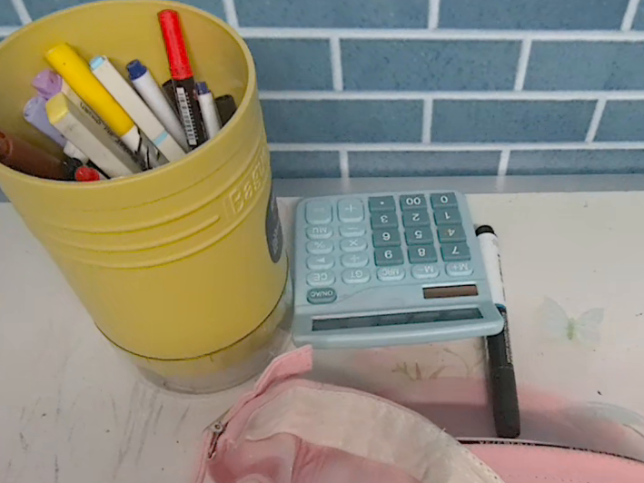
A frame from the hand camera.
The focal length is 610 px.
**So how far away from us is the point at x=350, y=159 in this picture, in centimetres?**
47.6 centimetres

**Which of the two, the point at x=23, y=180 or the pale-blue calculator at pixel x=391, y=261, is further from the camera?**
The pale-blue calculator at pixel x=391, y=261

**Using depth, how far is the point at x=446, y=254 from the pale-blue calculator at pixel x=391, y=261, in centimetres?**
3.6 centimetres

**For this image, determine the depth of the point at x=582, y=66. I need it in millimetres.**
418 millimetres

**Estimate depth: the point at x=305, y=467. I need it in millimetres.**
260 millimetres

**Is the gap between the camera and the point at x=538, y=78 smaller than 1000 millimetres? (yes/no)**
Yes

